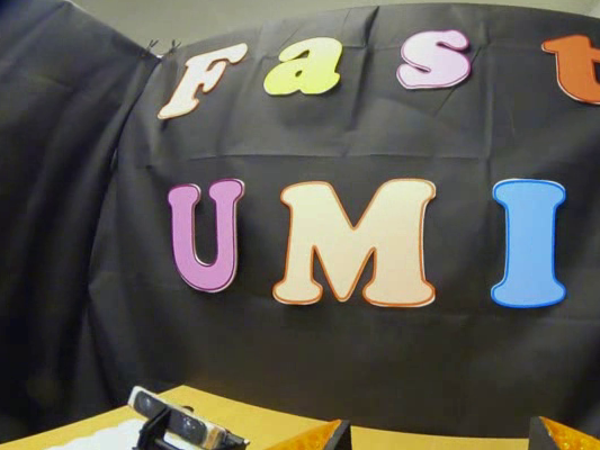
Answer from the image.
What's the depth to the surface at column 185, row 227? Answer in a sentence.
Relative to the camera, the surface at column 185, row 227 sits at a depth of 98.9 cm.
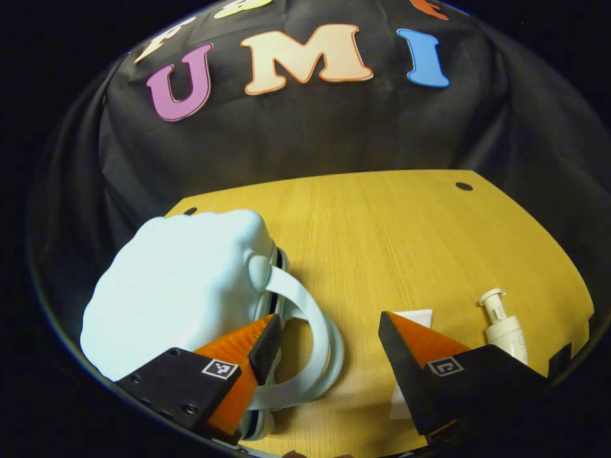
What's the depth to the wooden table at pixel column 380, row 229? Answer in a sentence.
Relative to the camera, the wooden table at pixel column 380, row 229 sits at a depth of 36.6 cm.
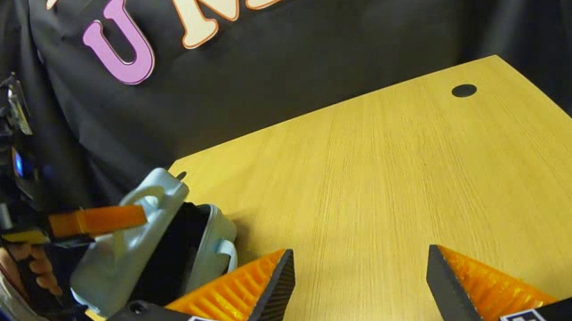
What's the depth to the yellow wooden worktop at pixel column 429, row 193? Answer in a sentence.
Relative to the camera, the yellow wooden worktop at pixel column 429, row 193 sits at a depth of 37.0 cm.
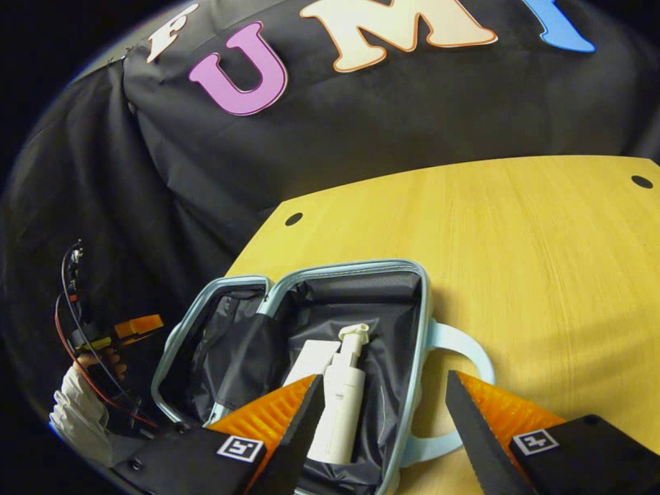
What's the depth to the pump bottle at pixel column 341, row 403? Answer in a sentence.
Relative to the camera, the pump bottle at pixel column 341, row 403 sits at a depth of 20.9 cm.
